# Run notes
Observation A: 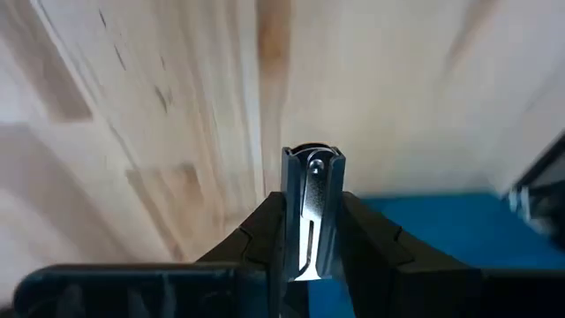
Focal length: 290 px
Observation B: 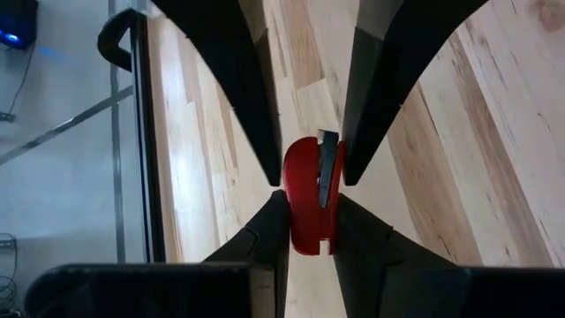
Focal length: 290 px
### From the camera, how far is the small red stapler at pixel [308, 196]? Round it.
0.09m

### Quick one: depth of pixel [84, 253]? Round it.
1.85m

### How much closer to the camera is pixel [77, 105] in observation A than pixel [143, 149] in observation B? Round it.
0.28m

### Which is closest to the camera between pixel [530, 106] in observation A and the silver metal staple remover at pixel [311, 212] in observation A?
the silver metal staple remover at pixel [311, 212] in observation A

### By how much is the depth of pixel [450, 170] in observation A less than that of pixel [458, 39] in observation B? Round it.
0.04m

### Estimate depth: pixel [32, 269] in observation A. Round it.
0.24m

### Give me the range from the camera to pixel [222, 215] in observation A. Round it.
0.23m

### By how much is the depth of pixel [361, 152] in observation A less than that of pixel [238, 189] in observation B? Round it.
0.16m

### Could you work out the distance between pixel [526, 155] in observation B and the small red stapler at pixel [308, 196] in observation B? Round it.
0.24m

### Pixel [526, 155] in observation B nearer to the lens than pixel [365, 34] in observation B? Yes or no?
no

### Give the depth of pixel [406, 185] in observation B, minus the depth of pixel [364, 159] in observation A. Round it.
0.07m

